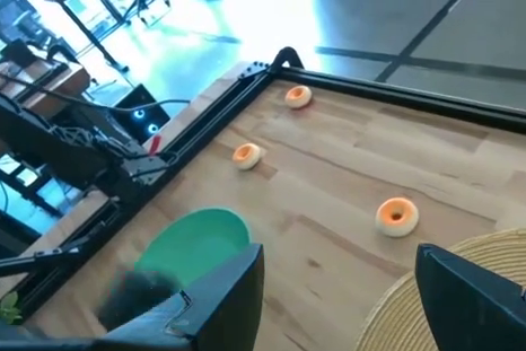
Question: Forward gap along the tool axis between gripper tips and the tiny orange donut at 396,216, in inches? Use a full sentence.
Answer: The approach-axis offset between the TCP and the tiny orange donut at 396,216 is 12.0 in.

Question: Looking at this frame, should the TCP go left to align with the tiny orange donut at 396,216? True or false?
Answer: False

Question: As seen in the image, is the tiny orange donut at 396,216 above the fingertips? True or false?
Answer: True.

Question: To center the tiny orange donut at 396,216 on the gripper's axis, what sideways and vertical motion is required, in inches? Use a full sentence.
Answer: To line the gripper up with the tiny orange donut at 396,216 in its own frame, it should move 3.4 in to the right and 4.4 in down.

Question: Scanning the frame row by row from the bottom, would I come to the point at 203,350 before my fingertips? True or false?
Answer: True.

